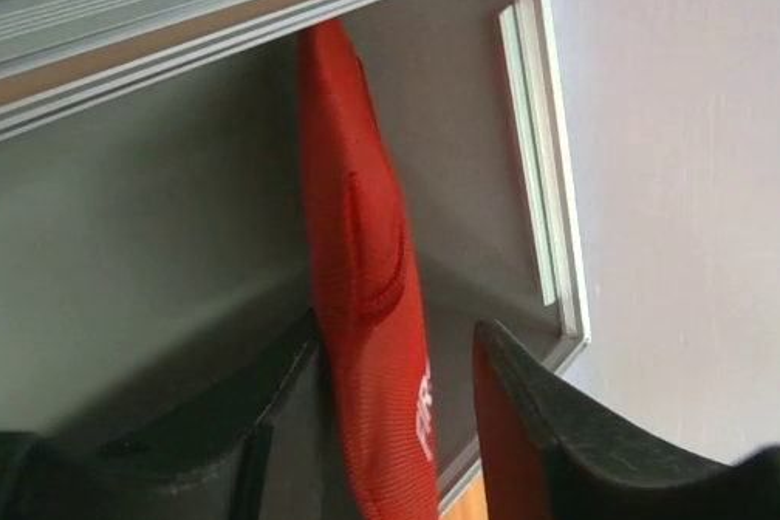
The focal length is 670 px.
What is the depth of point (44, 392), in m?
0.228
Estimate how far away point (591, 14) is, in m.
0.419
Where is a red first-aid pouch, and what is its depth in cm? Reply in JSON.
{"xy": [362, 254], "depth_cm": 12.9}
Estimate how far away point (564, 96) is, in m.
0.455
